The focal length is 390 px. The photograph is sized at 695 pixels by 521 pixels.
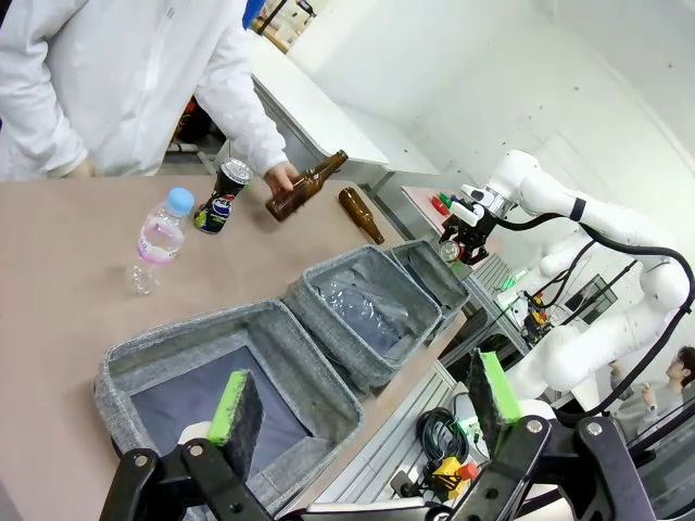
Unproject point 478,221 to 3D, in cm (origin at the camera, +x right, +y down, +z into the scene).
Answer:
(30.7, -10.7, 90.1)

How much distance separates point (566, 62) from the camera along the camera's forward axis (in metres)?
2.80

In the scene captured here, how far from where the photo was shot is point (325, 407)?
20.85 inches

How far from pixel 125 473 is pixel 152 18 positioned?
0.65m

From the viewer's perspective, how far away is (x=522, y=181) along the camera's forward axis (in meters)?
0.85

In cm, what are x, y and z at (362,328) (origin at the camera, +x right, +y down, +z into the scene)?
(2.5, 12.0, 76.4)

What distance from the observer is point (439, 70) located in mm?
2898

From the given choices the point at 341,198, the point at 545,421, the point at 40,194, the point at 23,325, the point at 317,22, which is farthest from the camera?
the point at 317,22

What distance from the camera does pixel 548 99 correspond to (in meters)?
2.96

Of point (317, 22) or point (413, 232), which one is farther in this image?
point (413, 232)

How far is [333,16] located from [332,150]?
41.44 inches

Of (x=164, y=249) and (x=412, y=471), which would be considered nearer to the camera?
(x=164, y=249)

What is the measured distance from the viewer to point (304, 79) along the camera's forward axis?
1.89 meters

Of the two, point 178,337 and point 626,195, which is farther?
point 626,195

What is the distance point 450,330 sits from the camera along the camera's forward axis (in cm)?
105.2

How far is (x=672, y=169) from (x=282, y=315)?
362.8 centimetres

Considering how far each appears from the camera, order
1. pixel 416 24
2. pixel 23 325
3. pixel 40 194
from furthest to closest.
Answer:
pixel 416 24 → pixel 40 194 → pixel 23 325

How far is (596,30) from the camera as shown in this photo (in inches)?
91.68

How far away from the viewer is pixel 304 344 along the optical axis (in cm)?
53.5

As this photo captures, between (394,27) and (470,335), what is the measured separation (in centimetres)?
191.2

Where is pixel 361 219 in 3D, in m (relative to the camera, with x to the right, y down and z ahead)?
(0.032, -0.130, 1.079)

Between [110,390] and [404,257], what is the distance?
902 millimetres

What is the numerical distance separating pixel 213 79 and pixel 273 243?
36.8 centimetres
